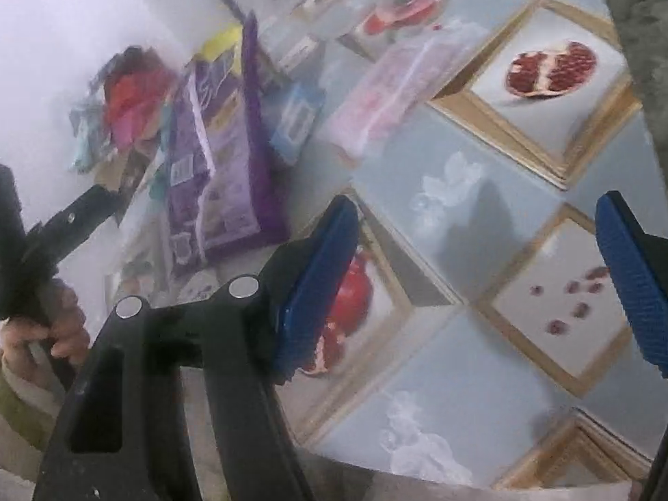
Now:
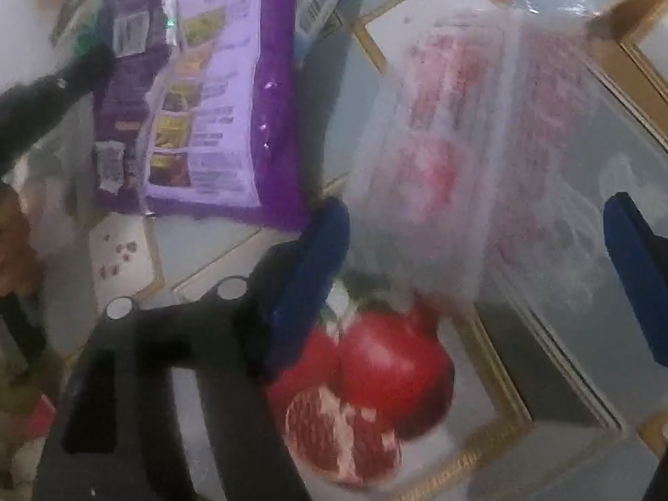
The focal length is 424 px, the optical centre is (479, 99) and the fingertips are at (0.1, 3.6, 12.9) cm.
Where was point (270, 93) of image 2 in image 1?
[257, 172]
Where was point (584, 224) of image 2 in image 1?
[437, 193]
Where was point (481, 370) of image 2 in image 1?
[386, 284]
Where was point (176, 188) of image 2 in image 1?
[219, 237]
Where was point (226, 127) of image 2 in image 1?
[238, 196]
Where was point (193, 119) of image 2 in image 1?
[223, 199]
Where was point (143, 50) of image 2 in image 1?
[192, 176]
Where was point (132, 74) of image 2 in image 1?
[187, 191]
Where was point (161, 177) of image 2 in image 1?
[211, 235]
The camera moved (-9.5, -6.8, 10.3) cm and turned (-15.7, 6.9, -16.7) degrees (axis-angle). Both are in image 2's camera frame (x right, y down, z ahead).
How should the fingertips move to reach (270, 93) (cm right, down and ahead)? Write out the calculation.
In image 1: (257, 172)
Lens distortion: large, but it has little effect on this depth
Without the rotation = (257, 172) rotated by (15.7, -6.9, 16.7) degrees = (189, -23)
Shift in y = -23 − 93 = -116 px
Pixels from centre = -23 − 99 = -122 px
Depth = (focal length × move down − pixels from centre × move ahead) ÷ shift = (424 × (-6.8) − (-122) × 10.3) ÷ (-116) = (-2883.2 − (-1256.6)) ÷ (-116) = -1626.6 ÷ (-116) = 14.0 cm
Right of the camera ≈ -7.6 cm
Down from the camera ≈ -0.2 cm
Offset = (right, down, depth) − fingertips = (-7.6, -0.2, 14.0) − (0.1, 3.6, 12.9) = (-7.7, -3.8, 1.1) cm
Would closing now pinch that exact spot? no
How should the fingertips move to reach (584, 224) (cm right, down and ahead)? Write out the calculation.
In image 1: (437, 193)
Lens distortion: small
Without the rotation = (437, 193) rotated by (15.7, -6.9, 16.7) degrees = (378, 54)
Shift in x = 378 − 584 = -206 px
Pixels from centre = 378 − 479 = -101 px
Depth = (focal length × move right − pixels from centre × move ahead) ÷ shift = (424 × (-9.5) − (-101) × 10.3) ÷ (-206) = (-4028 − (-1040.3)) ÷ (-206) = -2987.7 ÷ (-206) = 14.5 cm
Right of the camera ≈ 3.8 cm
Down from the camera ≈ 4.5 cm
Offset = (right, down, depth) − fingertips = (3.8, 4.5, 14.5) − (0.1, 3.6, 12.9) = (3.7, 0.9, 1.6) cm
Would closing now pinch that exact spot? maybe
